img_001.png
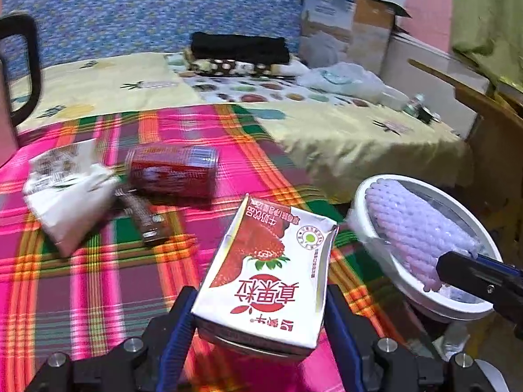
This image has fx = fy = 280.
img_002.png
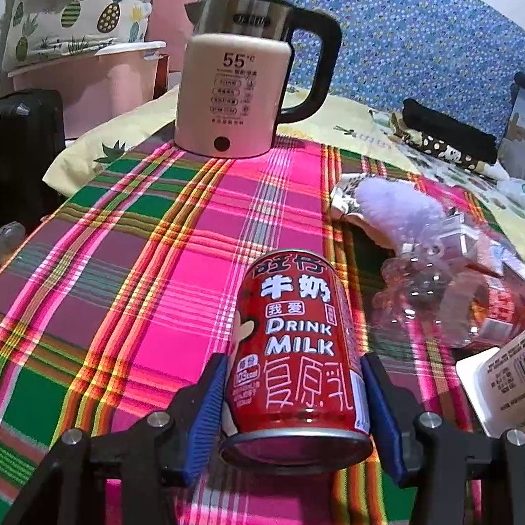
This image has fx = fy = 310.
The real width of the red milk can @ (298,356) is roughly 4.3 centimeters.
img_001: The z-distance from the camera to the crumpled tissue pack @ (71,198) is 18.6 centimeters.
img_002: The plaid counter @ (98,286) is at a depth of 17.5 centimeters.
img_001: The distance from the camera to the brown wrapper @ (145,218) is 22.9 centimeters.
